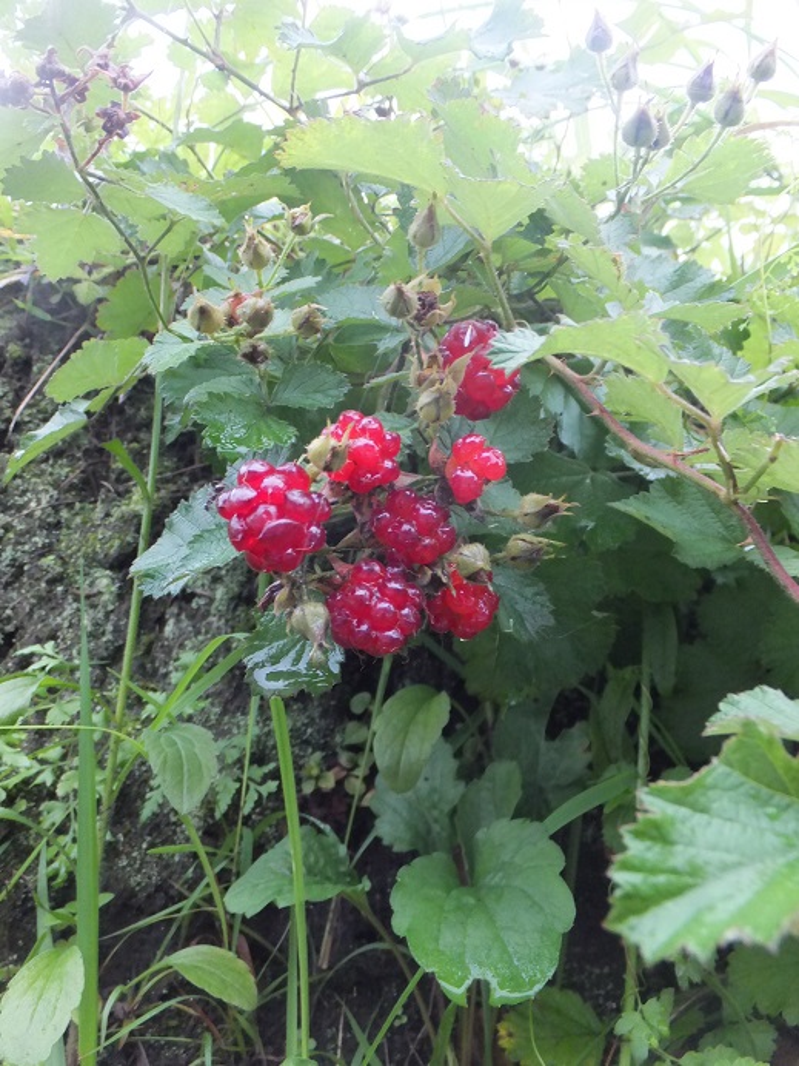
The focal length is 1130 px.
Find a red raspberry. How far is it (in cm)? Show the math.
Position in the image: (273, 515)
Edge pixels: (247, 462), (299, 564)
Apparent span = √((299 - 247)² + (564 - 462)²) = 114 px
Physical span ≈ 1.6 cm
Distance from the camera = focal length · physical span / apparent span = 1130 · 1.6 / 114 = 15.9 cm
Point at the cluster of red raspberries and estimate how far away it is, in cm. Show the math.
Position in the image: (384, 522)
Edge pixels: (291, 624), (516, 375)
Apparent span = √((516 - 291)² + (624 - 375)²) = 336 px
Physical span ≈ 4.8 cm
Distance from the camera = focal length · physical span / apparent span = 1130 · 4.8 / 336 = 16.1 cm
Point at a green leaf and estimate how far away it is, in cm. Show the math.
Position in the image: (487, 914)
Edge pixels: (413, 955), (562, 864)
Apparent span = √((562 - 413)² + (955 - 864)²) = 175 px
Physical span ≈ 2.9 cm
Distance from the camera = focal length · physical span / apparent span = 1130 · 2.9 / 175 = 18.7 cm
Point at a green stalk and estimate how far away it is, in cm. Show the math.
Position in the image: (294, 872)
Edge pixels: (276, 697), (307, 1057)
Apparent span = √((307 - 276)² + (1057 - 697)²) = 361 px
Physical span ≈ 6.0 cm
Distance from the camera = focal length · physical span / apparent span = 1130 · 6.0 / 361 = 18.8 cm
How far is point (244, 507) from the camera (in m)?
0.153
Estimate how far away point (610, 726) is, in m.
0.219
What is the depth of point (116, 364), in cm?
22.3
